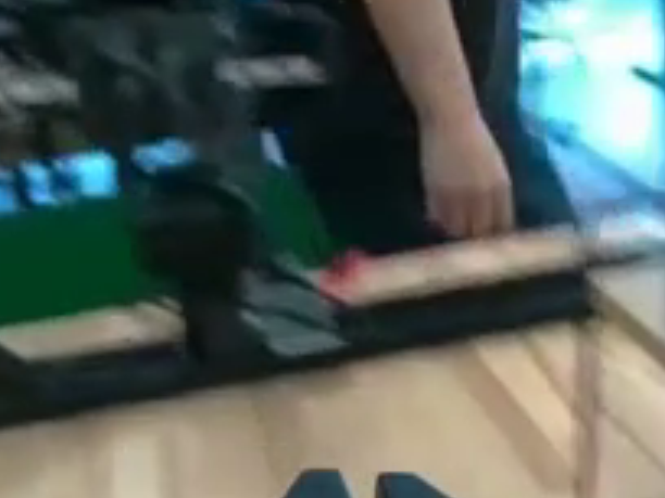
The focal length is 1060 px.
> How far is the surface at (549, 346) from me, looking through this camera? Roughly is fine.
77 cm
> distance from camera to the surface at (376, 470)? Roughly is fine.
64 cm
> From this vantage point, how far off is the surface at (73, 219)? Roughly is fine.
174 cm
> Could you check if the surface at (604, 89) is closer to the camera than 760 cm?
yes
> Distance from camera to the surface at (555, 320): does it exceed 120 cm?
no
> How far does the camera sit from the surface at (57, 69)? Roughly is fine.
53 cm
